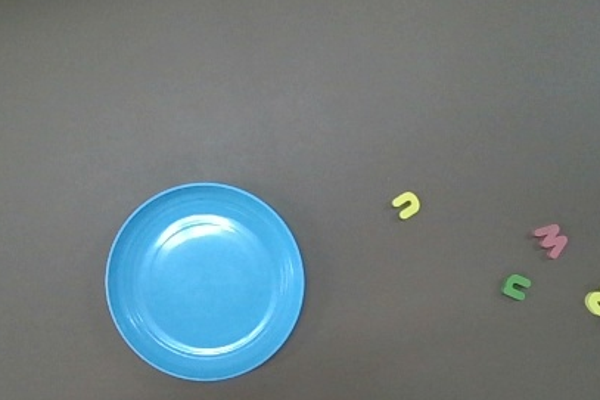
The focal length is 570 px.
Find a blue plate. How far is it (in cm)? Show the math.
Position in the image: (204, 281)
Edges: (106, 281), (304, 281)
Apparent size = 304 - 106 = 198 px
True size ≈ 19.7 cm
Distance from the camera = focal length · true size / apparent size = 570 · 19.7 / 198 = 56.7 cm
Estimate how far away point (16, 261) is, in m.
0.594
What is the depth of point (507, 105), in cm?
57.9
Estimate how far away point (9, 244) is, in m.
0.593
